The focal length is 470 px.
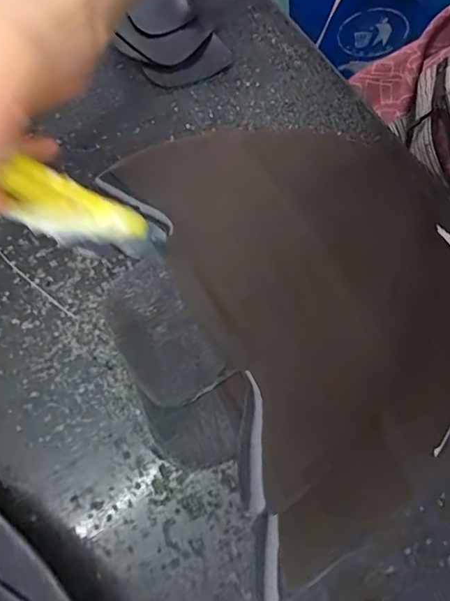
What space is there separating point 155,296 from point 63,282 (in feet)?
0.180

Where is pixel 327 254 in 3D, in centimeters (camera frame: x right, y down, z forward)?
(5.8, -2.8, 26.0)

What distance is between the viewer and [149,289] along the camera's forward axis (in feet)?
0.850

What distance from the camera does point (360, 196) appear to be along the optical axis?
0.855ft

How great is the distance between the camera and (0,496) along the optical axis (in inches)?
9.81

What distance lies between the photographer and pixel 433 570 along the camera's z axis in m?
0.225

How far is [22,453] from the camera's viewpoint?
0.831 feet

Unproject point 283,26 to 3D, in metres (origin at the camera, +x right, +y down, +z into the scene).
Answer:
(0.041, -0.193, 0.299)

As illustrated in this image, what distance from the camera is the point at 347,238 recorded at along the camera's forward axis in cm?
25.9

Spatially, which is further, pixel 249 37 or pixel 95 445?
pixel 249 37

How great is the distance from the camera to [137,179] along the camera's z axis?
0.908 ft

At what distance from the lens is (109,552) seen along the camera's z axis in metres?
0.240

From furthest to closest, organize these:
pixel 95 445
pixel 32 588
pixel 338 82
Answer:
pixel 338 82 → pixel 95 445 → pixel 32 588

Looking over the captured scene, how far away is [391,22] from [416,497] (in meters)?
0.872

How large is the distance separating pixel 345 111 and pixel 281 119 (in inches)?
1.62

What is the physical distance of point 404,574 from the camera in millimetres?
225

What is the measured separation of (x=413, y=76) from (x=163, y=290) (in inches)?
11.38

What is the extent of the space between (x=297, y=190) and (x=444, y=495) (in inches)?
6.65

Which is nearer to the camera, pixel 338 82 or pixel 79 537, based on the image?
pixel 79 537

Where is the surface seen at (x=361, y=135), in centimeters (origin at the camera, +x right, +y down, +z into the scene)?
(8.5, -10.4, 27.4)

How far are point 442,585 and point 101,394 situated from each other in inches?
6.99

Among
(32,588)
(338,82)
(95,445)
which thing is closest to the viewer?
(32,588)

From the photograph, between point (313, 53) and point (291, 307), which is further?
point (313, 53)
